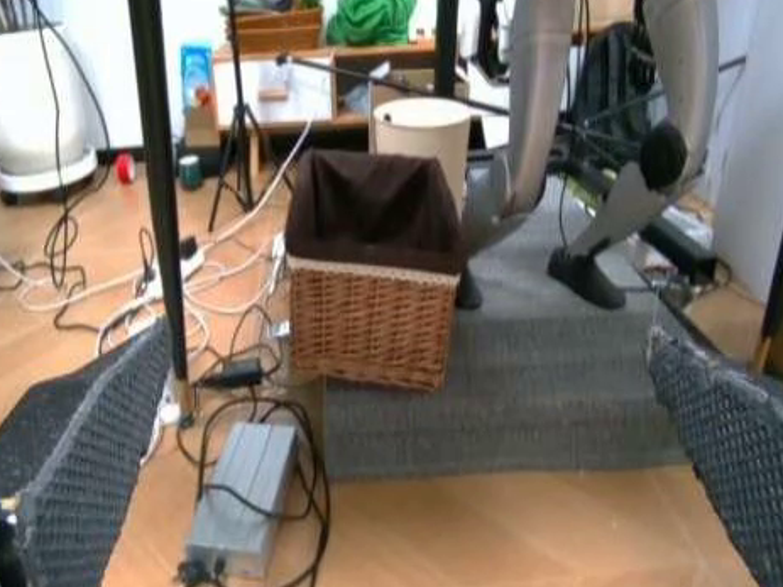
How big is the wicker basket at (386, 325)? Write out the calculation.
Physical size ~ 28.6 cm
Edges: (291, 313), (448, 334)
Size in the image = sqrt((448 - 291)**2 + (334 - 313)**2) = 158 px
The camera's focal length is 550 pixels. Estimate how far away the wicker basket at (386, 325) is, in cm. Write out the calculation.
Depth = focal length * physical size / size in the image = 550 * 28.6 / 158 = 99.6 cm
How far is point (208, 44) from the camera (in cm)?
223.4
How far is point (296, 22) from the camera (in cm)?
213.5
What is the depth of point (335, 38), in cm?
221.9
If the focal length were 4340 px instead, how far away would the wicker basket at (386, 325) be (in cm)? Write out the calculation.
Depth = focal length * physical size / size in the image = 4340 * 28.6 / 158 = 785.6 cm
